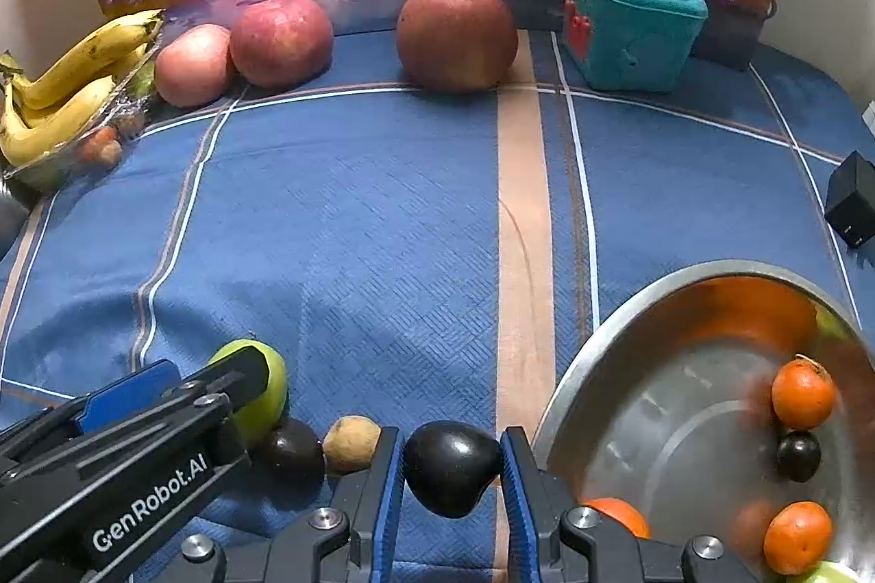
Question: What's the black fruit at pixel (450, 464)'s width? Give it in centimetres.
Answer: Looks like 2.6 centimetres.

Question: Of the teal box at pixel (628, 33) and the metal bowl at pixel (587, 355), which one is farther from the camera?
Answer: It would be the teal box.

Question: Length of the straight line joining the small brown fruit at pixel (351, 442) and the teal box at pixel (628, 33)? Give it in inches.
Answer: Roughly 10.7 inches in a straight line.

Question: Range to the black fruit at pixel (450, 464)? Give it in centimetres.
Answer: Approximately 11.0 centimetres.

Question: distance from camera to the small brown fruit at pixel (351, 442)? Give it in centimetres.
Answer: Close to 15.7 centimetres.

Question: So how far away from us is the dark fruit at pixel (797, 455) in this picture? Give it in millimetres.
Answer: It's 145 millimetres away.

